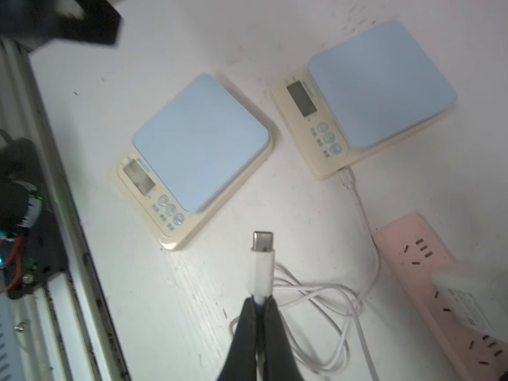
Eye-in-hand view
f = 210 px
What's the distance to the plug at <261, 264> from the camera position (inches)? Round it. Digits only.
4
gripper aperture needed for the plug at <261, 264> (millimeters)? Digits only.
11
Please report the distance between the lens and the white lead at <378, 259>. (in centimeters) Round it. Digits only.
23
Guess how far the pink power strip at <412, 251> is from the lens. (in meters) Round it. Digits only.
0.20
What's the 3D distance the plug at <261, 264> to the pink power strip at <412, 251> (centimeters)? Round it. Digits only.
19
